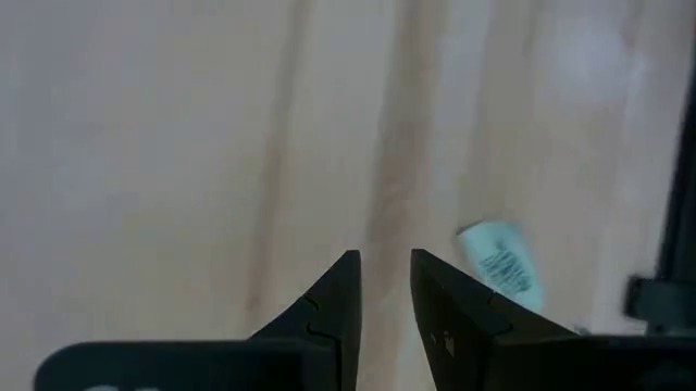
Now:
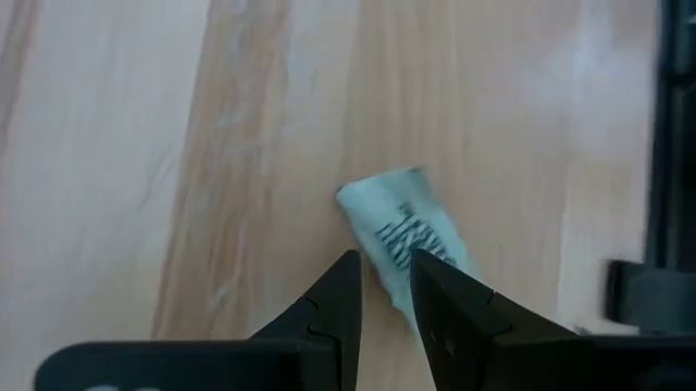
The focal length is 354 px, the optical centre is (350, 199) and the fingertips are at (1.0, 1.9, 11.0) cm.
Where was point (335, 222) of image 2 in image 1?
[454, 254]
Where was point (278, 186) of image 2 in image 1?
[416, 232]
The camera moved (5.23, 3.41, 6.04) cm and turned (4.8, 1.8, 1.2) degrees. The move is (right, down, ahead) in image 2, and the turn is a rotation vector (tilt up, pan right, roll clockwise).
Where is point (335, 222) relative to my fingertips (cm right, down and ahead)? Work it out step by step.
In image 1: (454, 254)
Lens distortion: small
With the camera's turn undone = (454, 254) rotated by (-4.8, -1.8, -1.2) degrees = (445, 282)
Disparity in x = 445 - 335 = 110 px
Pixels from centre = 445 - 350 = 95 px
Depth = (focal length × move right - pixels from centre × move ahead) / disparity = (354 × 5.23 - 95 × 6.04) / 110 = (1851.42 - 573.8) / 110 = 1277.62 / 110 = 11.6 cm
Right of the camera = (x - centre x) × depth / focal length = (335 - 350) × 11.6 / 354 = -0.5 cm
Down from the camera = (y - centre y) × depth / focal length = (222 - 199) × 11.6 / 354 = 0.8 cm
Offset = (right, down, depth) - fingertips = (-0.5, 0.8, 11.6) - (1.0, 1.9, 11.0) = (-1.5, -1.1, 0.6) cm
Between the fingers? maybe
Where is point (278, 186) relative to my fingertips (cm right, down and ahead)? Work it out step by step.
In image 1: (416, 232)
Lens distortion: small
With the camera's turn undone = (416, 232) rotated by (-4.8, -1.8, -1.2) degrees = (406, 261)
Disparity in x = 406 - 278 = 128 px
Pixels from centre = 406 - 350 = 56 px
Depth = (focal length × move right - pixels from centre × move ahead) / disparity = (354 × 5.23 - 56 × 6.04) / 128 = (1851.42 - 338.24) / 128 = 1513.18 / 128 = 11.8 cm
Right of the camera = (x - centre x) × depth / focal length = (278 - 350) × 11.8 / 354 = -2.4 cm
Down from the camera = (y - centre y) × depth / focal length = (186 - 199) × 11.8 / 354 = -0.4 cm
Offset = (right, down, depth) - fingertips = (-2.4, -0.4, 11.8) - (1.0, 1.9, 11.0) = (-3.4, -2.3, 0.8) cm
Between the fingers? no
